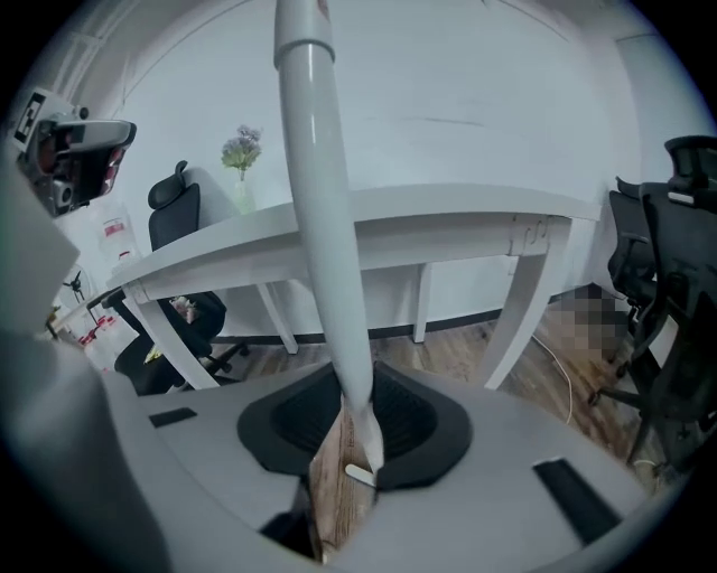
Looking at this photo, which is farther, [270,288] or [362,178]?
[270,288]

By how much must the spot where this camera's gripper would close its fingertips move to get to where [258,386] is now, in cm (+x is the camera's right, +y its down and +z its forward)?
(-4.1, -0.4, -4.0)

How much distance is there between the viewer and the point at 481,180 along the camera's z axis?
0.574 metres

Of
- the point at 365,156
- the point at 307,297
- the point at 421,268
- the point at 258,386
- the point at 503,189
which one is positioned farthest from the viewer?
the point at 307,297

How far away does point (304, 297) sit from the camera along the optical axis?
86.2 centimetres

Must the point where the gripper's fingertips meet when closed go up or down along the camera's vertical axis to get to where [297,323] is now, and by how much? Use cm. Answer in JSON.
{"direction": "down", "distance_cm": 18.0}

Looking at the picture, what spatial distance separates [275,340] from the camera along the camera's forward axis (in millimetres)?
1002

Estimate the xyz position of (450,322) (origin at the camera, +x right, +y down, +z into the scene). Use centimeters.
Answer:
(56.5, 23.9, 96.3)

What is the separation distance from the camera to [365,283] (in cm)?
82.4

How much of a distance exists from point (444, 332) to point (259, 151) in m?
1.235

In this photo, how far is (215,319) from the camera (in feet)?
2.024

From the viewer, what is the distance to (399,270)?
78.8cm

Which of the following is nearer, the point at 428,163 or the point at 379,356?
the point at 428,163

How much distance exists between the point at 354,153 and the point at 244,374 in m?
1.253

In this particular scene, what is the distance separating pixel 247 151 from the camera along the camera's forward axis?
1.256 feet

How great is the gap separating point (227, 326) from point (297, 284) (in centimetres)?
67.0

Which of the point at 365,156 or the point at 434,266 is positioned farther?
the point at 434,266

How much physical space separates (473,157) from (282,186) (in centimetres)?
80.3

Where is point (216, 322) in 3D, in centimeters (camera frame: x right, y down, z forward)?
(-64.0, 17.4, 62.1)

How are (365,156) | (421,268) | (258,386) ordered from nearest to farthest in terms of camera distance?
(258,386) → (365,156) → (421,268)

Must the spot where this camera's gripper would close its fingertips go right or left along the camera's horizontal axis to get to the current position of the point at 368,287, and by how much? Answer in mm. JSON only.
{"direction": "right", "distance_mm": 49}

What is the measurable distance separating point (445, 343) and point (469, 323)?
0.820 ft

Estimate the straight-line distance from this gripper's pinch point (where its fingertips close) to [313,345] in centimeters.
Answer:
98.5

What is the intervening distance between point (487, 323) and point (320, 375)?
1237 millimetres

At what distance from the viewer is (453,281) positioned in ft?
2.776

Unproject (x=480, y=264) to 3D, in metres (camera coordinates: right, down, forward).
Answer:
(0.649, -0.105, 0.801)

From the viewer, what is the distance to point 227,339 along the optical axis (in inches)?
40.32
